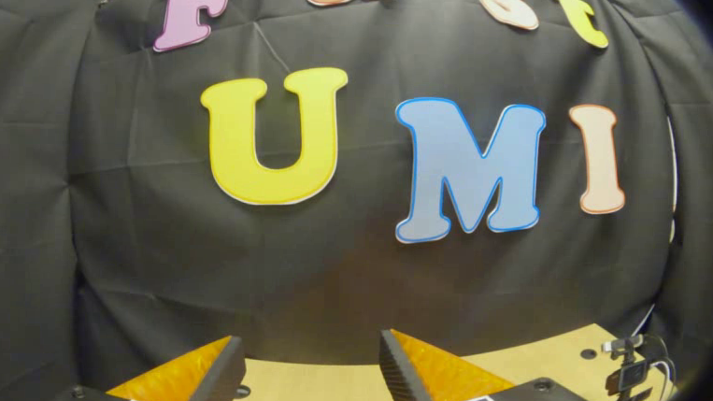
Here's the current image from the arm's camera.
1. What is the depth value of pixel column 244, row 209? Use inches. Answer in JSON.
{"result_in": 24.4}
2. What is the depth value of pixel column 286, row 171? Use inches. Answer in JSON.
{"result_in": 24.9}
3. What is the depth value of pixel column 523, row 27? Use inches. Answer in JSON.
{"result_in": 26.4}
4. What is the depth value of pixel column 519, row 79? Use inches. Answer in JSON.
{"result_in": 25.3}
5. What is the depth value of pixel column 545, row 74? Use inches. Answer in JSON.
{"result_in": 25.2}
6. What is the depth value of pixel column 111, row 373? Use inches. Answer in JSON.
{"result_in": 23.1}
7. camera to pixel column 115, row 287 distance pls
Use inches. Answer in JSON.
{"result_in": 24.0}
